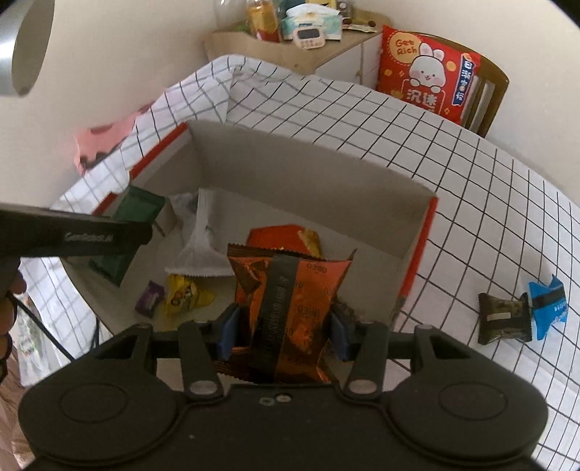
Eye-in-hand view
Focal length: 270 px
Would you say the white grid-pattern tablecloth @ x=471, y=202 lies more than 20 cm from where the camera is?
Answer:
yes
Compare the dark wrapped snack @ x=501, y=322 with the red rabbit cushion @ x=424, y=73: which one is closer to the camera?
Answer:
the dark wrapped snack
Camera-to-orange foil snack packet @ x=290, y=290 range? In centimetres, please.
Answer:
11.6 cm
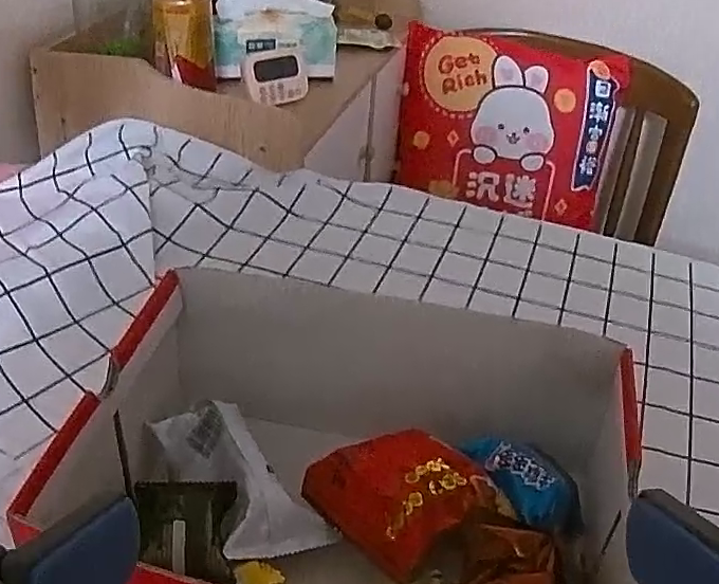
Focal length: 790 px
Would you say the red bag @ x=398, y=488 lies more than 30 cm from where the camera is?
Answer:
yes
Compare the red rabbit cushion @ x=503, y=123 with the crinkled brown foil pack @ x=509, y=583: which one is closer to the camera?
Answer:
the crinkled brown foil pack
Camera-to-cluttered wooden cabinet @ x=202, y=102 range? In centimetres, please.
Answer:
79.1 cm
